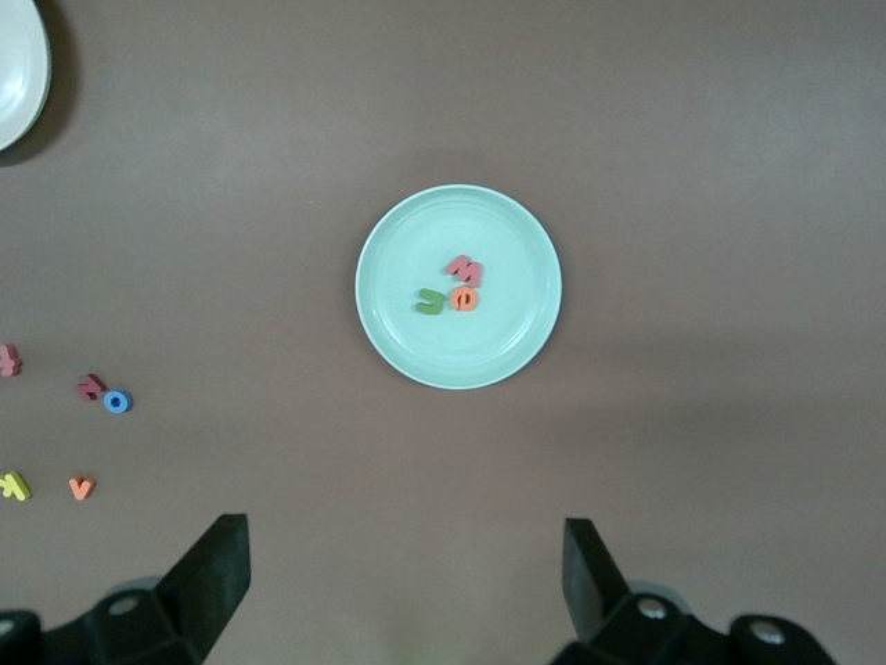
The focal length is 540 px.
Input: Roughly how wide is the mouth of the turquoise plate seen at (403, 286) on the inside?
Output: around 19cm
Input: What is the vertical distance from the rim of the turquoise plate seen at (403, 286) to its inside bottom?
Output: around 2cm
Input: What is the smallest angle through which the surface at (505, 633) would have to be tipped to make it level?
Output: around 0 deg
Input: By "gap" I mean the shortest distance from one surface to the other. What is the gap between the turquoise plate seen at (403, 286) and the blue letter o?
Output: around 27cm
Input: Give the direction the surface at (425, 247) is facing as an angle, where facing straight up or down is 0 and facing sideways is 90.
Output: around 2 deg
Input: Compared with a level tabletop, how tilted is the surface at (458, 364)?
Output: around 19 deg
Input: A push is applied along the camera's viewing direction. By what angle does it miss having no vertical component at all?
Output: around 78 deg
